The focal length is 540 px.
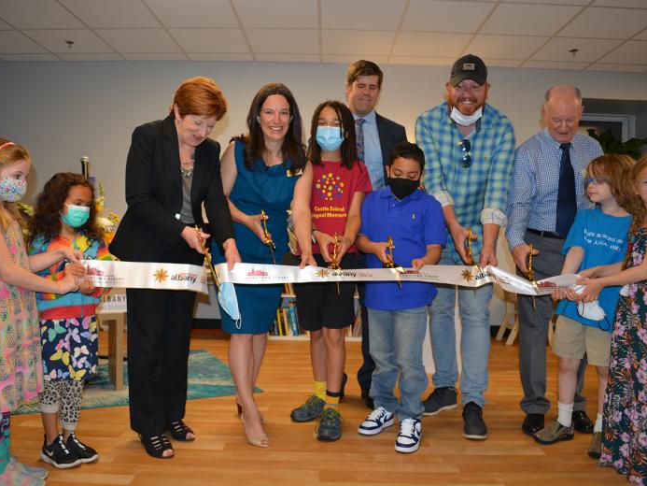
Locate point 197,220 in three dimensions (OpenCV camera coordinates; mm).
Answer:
(-617, -112, 2605)

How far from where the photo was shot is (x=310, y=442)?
8.90ft

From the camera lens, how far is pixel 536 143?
3.03 metres

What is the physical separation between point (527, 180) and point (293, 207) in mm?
1334

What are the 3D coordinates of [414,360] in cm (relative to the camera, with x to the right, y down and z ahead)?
(45, 58, 267)

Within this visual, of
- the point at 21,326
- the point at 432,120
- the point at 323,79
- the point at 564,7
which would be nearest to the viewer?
the point at 21,326

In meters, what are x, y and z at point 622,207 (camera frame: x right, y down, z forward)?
(1.45, -0.17, 2.63)

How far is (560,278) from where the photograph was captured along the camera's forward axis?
101 inches

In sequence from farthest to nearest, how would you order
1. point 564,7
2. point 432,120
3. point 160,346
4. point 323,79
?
point 323,79, point 564,7, point 432,120, point 160,346

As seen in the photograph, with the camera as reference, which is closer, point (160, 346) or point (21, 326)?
point (21, 326)

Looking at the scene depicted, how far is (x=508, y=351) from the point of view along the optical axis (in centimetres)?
563

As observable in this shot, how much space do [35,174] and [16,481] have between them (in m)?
5.49

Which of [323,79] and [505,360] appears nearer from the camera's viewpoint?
[505,360]

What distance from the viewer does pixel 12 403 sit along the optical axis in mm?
2048

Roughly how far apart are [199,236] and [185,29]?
4046 millimetres

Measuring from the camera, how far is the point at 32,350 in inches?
85.1

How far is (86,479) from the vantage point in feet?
7.41

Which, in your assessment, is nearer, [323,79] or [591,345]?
[591,345]

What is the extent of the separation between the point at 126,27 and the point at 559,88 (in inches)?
177

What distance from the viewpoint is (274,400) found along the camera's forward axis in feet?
11.4

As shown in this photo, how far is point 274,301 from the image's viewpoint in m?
2.74

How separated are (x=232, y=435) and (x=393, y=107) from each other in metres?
4.97

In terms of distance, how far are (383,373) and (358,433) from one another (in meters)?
0.35
